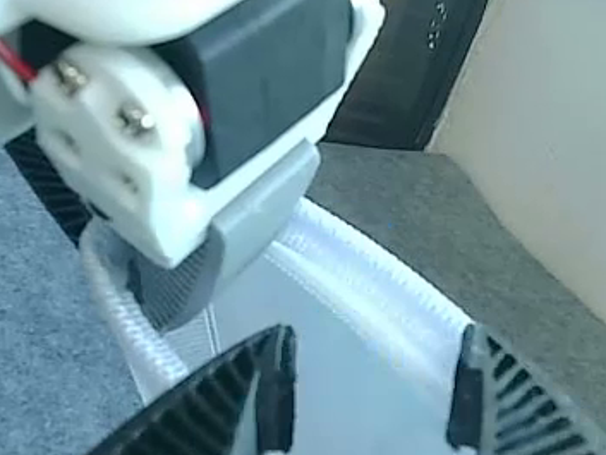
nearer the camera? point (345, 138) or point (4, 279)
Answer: Point (4, 279)
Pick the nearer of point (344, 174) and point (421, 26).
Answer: Point (344, 174)
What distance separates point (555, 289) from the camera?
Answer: Approx. 58.6cm
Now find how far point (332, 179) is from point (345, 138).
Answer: Approx. 13.2cm
